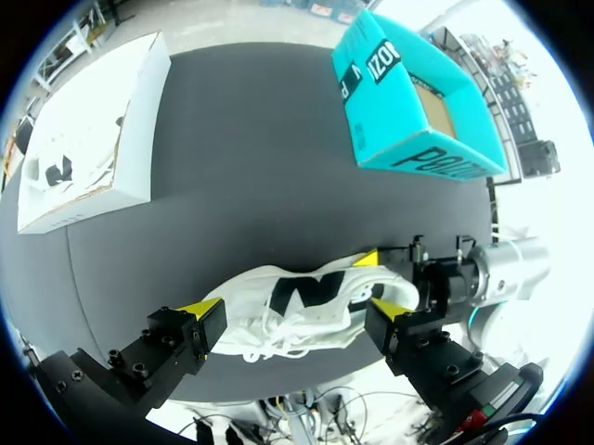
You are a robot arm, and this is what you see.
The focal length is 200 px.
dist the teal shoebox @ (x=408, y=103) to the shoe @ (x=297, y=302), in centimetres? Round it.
Looks like 26 centimetres.
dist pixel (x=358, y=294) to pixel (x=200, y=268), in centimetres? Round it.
Looks like 23 centimetres.
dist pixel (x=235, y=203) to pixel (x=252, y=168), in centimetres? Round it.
Looks like 6 centimetres.
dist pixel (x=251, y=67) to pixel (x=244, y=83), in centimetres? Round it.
Looks like 5 centimetres.
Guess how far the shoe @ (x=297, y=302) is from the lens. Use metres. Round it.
About 0.20 metres.
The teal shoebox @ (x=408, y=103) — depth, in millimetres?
Estimated at 165 millimetres.
